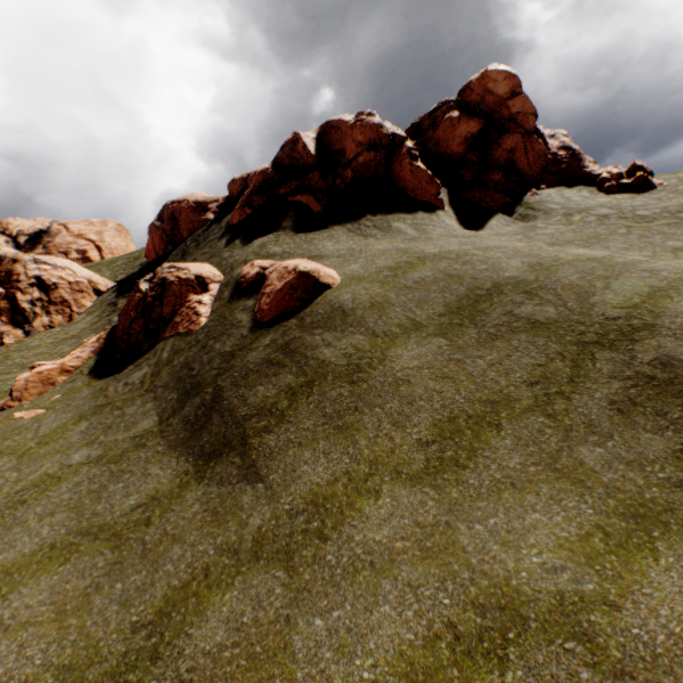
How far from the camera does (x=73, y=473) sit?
11662mm

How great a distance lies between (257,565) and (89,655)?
292cm

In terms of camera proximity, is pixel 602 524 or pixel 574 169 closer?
pixel 602 524

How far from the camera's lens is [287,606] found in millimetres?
6455

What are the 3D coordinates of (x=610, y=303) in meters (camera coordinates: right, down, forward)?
(7.18, -1.00, 11.11)

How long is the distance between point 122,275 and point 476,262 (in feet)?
98.4

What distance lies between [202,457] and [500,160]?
83.7 feet

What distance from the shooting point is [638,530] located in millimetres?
6554

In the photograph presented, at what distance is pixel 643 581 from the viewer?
5821 mm

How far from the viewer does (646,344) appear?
9567 millimetres

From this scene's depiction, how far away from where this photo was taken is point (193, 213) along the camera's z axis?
2969 cm

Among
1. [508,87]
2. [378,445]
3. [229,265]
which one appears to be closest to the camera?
[378,445]

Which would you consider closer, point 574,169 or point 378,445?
point 378,445

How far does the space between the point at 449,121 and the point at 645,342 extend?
22.7 m

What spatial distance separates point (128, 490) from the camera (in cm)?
1036

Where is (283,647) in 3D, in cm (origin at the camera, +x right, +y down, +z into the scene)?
(-82, 439, 593)

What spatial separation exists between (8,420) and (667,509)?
20.1m

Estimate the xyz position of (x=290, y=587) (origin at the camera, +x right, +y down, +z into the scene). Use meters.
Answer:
(-0.82, 3.98, 6.71)

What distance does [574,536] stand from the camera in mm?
6616

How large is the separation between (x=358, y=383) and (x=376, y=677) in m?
6.14

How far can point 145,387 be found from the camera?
14.8 m

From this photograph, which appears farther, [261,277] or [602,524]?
[261,277]

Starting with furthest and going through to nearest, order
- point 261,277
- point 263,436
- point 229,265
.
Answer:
point 229,265 → point 261,277 → point 263,436
